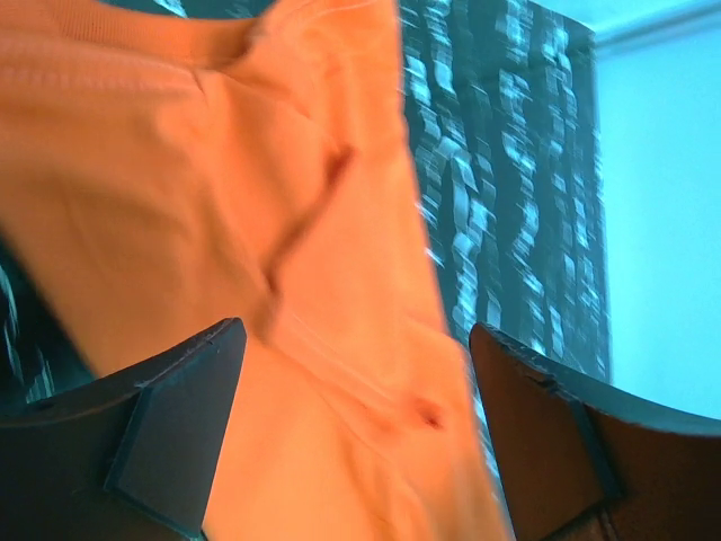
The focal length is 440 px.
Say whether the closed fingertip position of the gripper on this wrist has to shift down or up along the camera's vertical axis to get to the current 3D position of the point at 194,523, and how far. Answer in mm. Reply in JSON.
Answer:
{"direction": "down", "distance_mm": 42}

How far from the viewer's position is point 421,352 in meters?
0.304

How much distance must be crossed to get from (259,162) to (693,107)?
61.8 centimetres

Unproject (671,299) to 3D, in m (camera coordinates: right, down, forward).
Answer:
(0.453, 0.036, 0.635)

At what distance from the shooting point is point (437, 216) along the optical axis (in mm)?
321

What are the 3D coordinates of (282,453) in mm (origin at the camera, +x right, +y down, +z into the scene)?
(-40, 88, 216)

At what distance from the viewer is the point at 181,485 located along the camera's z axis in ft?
0.324

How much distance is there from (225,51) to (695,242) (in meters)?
0.661

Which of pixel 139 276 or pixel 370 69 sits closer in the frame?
pixel 139 276

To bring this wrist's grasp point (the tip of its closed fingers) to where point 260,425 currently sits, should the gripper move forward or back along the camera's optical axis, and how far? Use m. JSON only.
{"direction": "forward", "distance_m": 0.057}

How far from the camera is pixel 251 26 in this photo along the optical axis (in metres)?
0.207

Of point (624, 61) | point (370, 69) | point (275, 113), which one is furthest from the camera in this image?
point (624, 61)

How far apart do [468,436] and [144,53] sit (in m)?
0.327

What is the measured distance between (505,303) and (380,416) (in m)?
0.188

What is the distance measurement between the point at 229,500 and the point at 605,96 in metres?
0.689

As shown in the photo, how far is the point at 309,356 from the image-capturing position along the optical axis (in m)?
0.224

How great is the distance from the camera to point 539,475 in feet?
0.304

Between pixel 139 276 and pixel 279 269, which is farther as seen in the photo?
pixel 279 269

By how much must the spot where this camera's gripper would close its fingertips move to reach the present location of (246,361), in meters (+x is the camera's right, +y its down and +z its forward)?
(-0.052, 0.021, 0.053)

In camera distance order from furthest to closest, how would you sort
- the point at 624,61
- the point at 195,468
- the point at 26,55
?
the point at 624,61
the point at 26,55
the point at 195,468

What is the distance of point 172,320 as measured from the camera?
181 mm

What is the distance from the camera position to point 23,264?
0.146 m

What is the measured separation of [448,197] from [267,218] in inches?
6.46

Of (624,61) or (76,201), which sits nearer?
(76,201)

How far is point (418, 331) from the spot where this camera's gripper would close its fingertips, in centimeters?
16.0

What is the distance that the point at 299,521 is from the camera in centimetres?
22.7

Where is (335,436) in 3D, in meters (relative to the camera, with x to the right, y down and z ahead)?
(-0.015, 0.090, 0.242)
